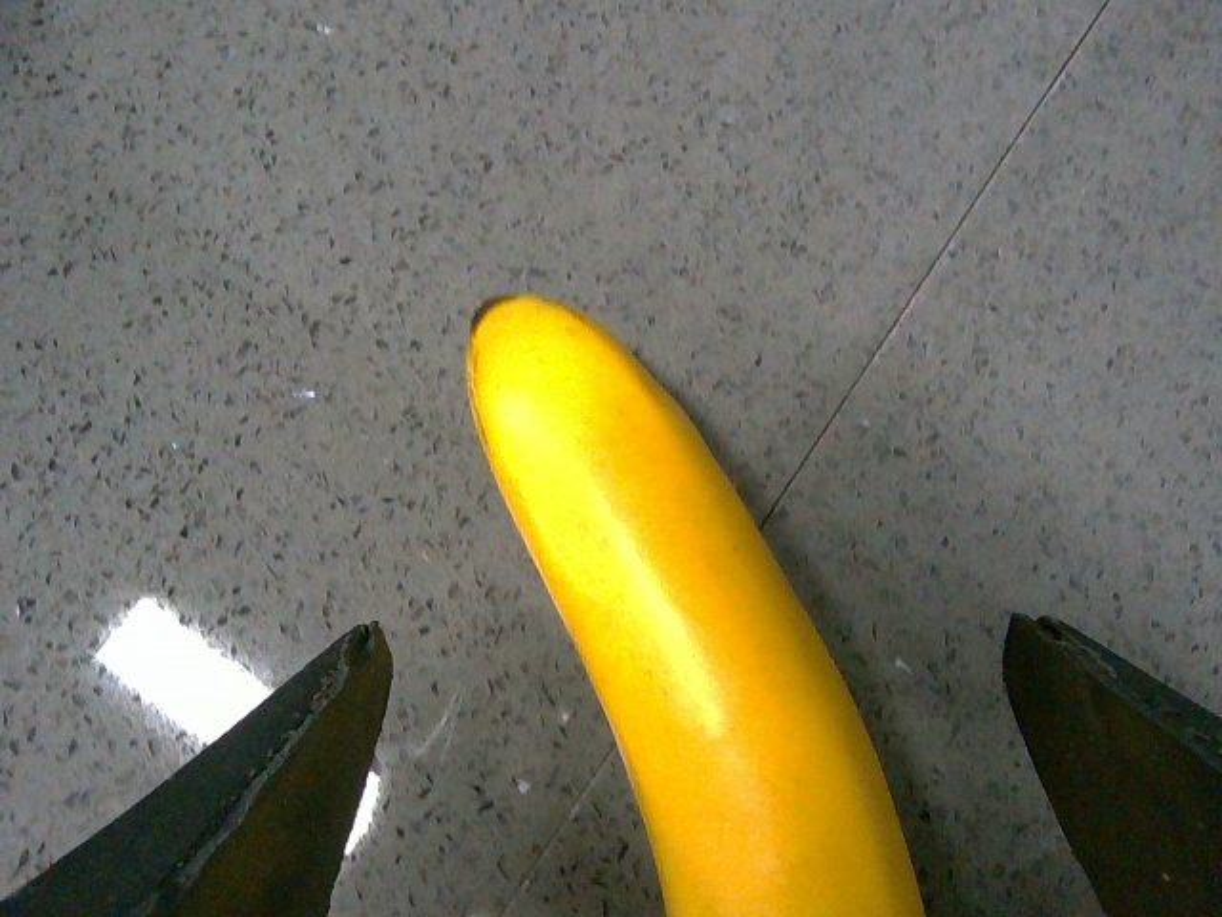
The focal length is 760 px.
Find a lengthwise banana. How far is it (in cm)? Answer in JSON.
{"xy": [739, 734], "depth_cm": 10.3}
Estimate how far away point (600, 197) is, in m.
0.17
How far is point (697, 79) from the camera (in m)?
0.18
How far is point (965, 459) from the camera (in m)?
0.15
